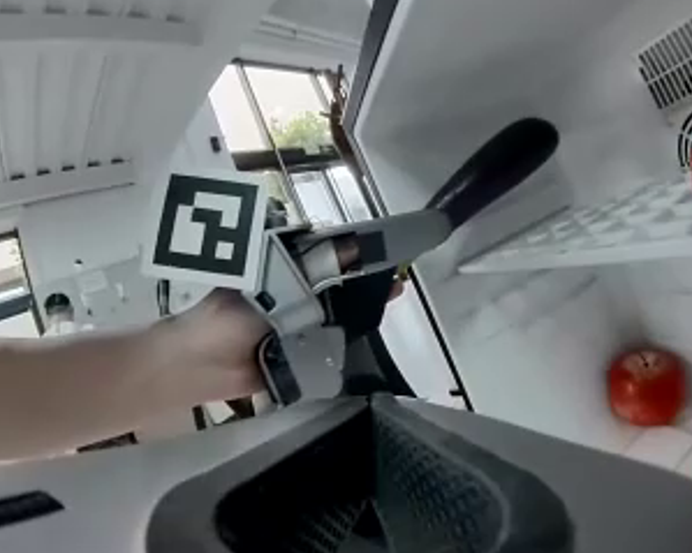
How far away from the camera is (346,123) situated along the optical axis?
0.315 meters

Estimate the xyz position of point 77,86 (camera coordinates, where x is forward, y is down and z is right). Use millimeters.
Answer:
(1825, -1196, -1834)

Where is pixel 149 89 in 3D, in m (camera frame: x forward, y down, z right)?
(2.207, -1.349, -1.502)

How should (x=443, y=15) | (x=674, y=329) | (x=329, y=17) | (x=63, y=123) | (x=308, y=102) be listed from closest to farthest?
(x=443, y=15) → (x=674, y=329) → (x=63, y=123) → (x=329, y=17) → (x=308, y=102)

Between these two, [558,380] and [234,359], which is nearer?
[234,359]

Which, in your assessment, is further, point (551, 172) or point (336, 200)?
point (336, 200)

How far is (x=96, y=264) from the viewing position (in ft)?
8.687

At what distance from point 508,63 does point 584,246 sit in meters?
0.170

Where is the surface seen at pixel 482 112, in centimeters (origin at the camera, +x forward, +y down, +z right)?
(31.1, -16.4, 13.8)

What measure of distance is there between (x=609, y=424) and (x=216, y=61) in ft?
8.276

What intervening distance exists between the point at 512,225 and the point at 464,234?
0.055m

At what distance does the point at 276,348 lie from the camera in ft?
0.713

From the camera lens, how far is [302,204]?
4906 millimetres

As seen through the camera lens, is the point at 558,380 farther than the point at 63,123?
No

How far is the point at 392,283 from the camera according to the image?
0.879ft

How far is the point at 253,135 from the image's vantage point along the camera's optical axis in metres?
4.500

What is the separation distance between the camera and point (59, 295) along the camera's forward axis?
89.22 inches

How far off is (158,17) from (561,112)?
91.16 inches

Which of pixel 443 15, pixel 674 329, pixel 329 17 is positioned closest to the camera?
pixel 443 15

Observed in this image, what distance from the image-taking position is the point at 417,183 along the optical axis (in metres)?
0.310

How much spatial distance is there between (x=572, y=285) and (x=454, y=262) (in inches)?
5.50

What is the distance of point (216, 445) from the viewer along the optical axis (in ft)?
0.255

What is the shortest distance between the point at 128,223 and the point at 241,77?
9.469 ft
